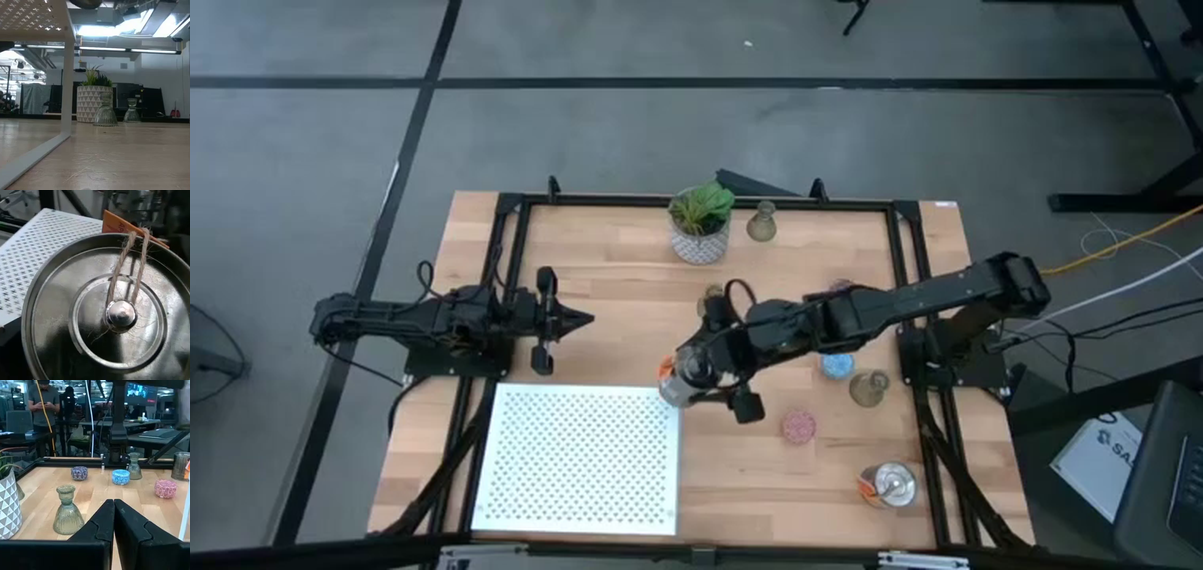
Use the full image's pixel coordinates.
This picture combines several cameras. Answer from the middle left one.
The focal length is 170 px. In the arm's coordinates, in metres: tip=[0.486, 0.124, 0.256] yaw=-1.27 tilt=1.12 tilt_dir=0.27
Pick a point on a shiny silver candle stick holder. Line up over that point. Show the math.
Shiny silver candle stick holder: pixel (120, 314)
Spot straight below the gripper: (109, 313)
Gap right in the image: about -0.001 m
Gap up in the image: about -0.022 m
Image right, in the arm's axes = (cos(yaw), sin(yaw)) = (cos(-1.27), sin(-1.27)) = (0.296, -0.955)
Image up, in the arm's axes = (-sin(yaw), cos(yaw)) = (0.955, 0.296)
Move = gap right * image right + gap up * image up = -0.001 * (0.296, -0.955) + (-0.022) * (0.955, 0.296) = (-0.021, -0.006) m
Target = tip + move = (0.486, 0.124) + (-0.021, -0.006) = (0.465, 0.118) m
Distance to move = sqrt((-0.021)^2 + (-0.006)^2) = 0.022 m
Lined up to begin with (within 0.02 m)? 0.022 >= 0.02, so no
